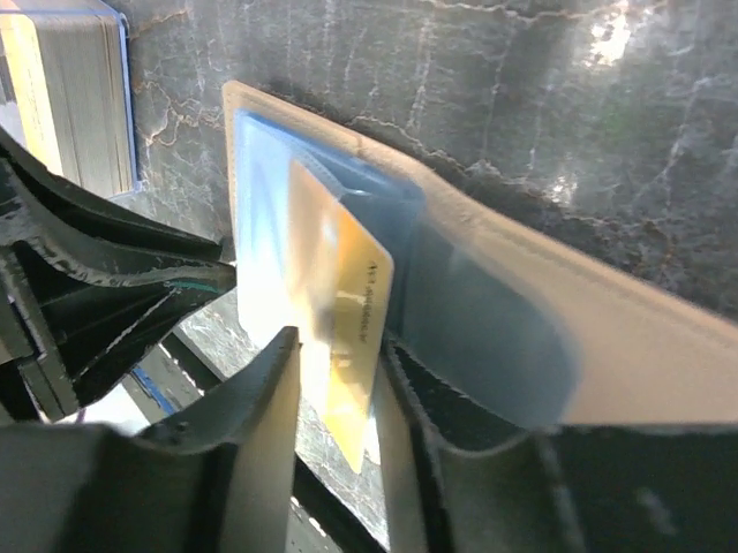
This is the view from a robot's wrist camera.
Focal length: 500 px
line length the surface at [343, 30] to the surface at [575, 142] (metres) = 0.067
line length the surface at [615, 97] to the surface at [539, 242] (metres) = 0.032
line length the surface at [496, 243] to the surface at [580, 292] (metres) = 0.021
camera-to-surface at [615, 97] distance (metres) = 0.089
